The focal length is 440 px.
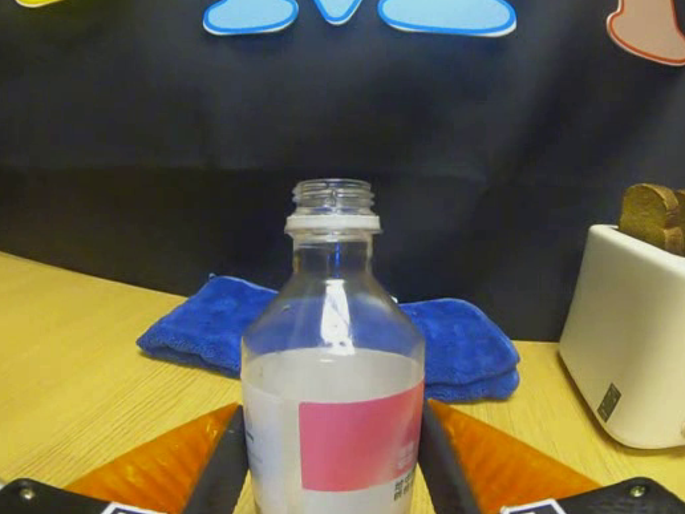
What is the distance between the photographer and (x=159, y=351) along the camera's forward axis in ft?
1.160

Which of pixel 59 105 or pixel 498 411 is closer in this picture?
pixel 498 411

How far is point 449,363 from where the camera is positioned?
33.2 cm

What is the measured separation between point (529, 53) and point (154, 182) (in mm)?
475

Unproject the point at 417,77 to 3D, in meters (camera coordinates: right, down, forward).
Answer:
(0.080, -0.212, 0.405)

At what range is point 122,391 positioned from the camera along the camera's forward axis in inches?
11.80

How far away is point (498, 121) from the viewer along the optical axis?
1.324 feet

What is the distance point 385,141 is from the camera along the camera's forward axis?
1.415 ft

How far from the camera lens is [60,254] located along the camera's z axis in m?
0.565

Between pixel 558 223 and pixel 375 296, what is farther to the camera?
pixel 558 223

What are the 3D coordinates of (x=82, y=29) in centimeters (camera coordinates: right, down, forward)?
(-37.4, -36.4, 44.3)

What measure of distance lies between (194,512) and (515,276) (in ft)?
1.430

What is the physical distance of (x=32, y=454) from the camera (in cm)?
19.7

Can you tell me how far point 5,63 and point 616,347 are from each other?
918 mm

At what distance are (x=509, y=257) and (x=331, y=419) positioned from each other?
0.390 metres

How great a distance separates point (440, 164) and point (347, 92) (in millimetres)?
132

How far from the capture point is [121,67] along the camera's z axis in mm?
452

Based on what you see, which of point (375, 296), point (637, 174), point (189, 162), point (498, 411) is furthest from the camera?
point (189, 162)

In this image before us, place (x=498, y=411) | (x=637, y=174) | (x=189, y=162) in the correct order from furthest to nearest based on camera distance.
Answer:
(x=189, y=162)
(x=637, y=174)
(x=498, y=411)

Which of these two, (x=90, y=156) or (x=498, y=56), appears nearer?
(x=498, y=56)

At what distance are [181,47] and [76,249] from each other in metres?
0.368

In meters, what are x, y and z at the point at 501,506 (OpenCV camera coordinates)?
(0.037, 0.066, 0.077)

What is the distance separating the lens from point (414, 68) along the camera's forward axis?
1.319 feet
